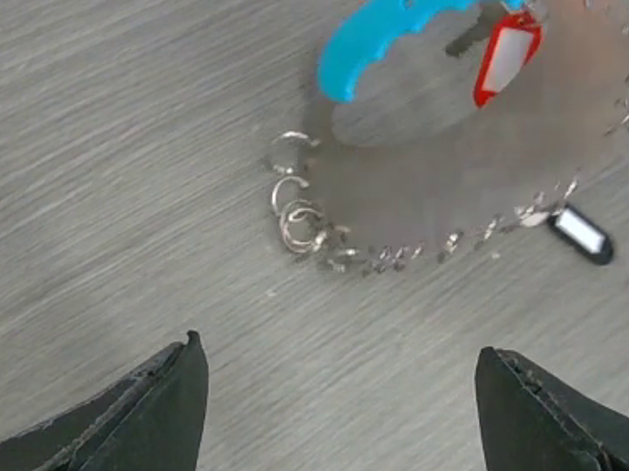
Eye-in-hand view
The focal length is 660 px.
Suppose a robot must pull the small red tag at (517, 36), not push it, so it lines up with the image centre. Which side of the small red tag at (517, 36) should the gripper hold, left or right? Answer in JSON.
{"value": "left"}
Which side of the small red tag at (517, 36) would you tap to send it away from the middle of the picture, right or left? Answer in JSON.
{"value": "left"}
